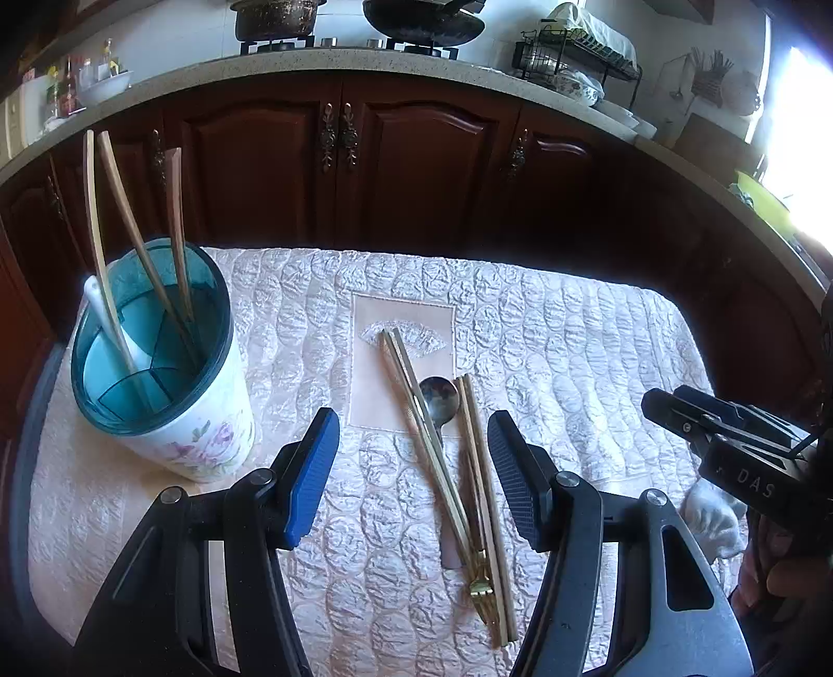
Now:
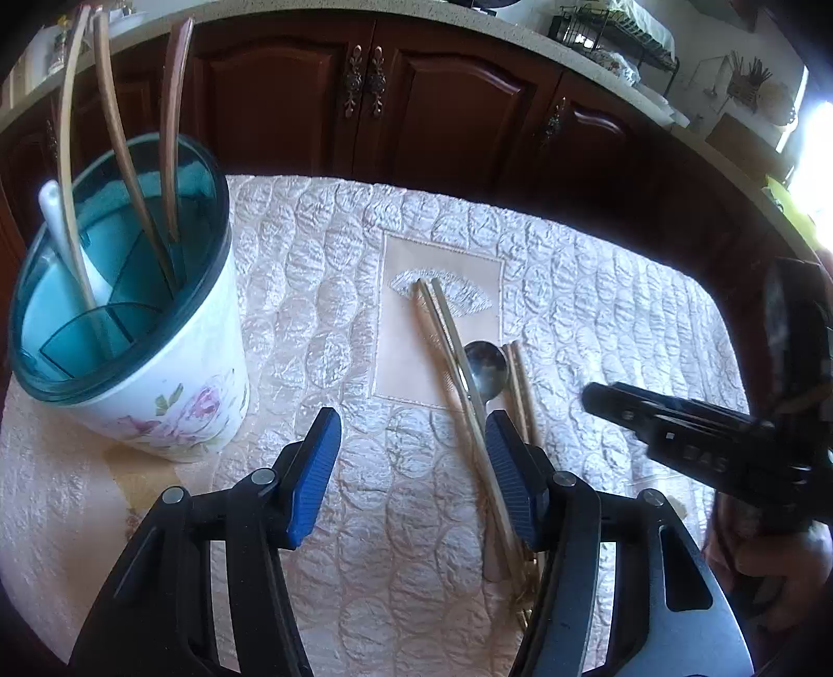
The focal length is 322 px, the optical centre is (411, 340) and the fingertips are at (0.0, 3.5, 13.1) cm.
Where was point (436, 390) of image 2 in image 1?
[398, 419]
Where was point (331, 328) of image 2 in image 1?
[315, 375]
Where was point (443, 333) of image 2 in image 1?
[403, 372]
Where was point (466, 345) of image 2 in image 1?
[421, 381]
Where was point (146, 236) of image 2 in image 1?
[168, 315]
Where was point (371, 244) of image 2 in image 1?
[343, 304]
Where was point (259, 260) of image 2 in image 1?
[255, 322]
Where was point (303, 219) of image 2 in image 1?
[287, 287]
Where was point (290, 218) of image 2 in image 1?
[276, 286]
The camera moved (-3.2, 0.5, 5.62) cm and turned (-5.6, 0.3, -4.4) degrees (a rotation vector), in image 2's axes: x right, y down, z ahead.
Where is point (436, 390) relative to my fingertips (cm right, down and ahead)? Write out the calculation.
In image 1: (398, 419)
Lens distortion: small
Without the rotation = (398, 419) rotated by (5.6, -0.3, 4.4) degrees = (392, 385)
Shift in x = 392 - 436 = -44 px
Pixels from centre = 392 - 411 = -19 px
Depth = (focal length * move right - pixels from centre * move ahead) / shift = (322 * (-3.2) - (-19) * 5.62) / (-44) = (-1030.4 - (-106.78)) / (-44) = -923.62 / (-44) = 21.0 cm
Right of the camera = (x - centre x) * depth / focal length = (436 - 411) * 21.0 / 322 = 1.6 cm
Down from the camera = (y - centre y) * depth / focal length = (390 - 340) * 21.0 / 322 = 3.3 cm
Offset = (right, down, depth) - fingertips = (1.6, 3.3, 21.0) - (0.0, 3.5, 13.1) = (1.6, -0.2, 7.9) cm
Between the fingers? no
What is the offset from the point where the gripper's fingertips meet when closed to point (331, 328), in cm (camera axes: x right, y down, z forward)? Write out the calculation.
In image 1: (315, 375)
Lens distortion: too large to triangulate
Depth ~ 21.7 cm
Right of the camera = (x - centre x) * depth / focal length = (331 - 411) * 21.7 / 322 = -5.4 cm
Down from the camera = (y - centre y) * depth / focal length = (328 - 340) * 21.7 / 322 = -0.8 cm
Offset = (right, down, depth) - fingertips = (-5.4, -0.8, 21.7) - (0.0, 3.5, 13.1) = (-5.4, -4.3, 8.6) cm
Between the fingers? no
